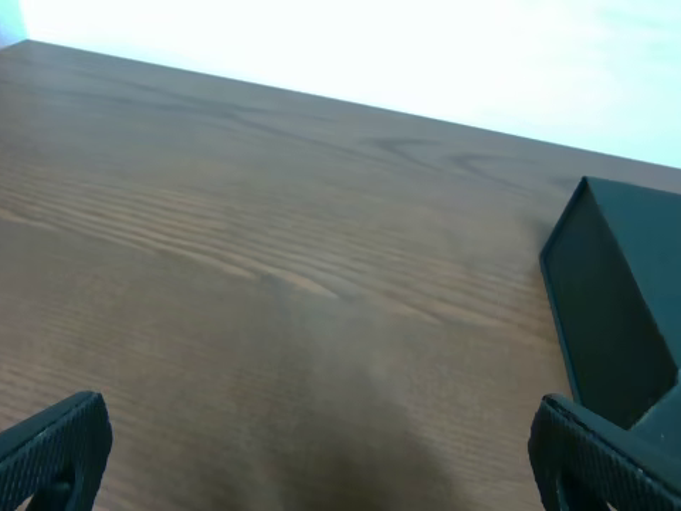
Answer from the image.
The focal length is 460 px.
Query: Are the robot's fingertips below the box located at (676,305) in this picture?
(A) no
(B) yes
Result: B
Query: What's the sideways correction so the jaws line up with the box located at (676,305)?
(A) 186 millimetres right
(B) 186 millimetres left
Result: A
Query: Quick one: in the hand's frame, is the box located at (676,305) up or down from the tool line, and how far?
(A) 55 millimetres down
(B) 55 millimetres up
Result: A
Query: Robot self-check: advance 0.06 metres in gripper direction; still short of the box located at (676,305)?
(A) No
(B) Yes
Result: B
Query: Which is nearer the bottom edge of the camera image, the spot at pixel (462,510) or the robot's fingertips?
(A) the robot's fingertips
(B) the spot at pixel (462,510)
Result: B
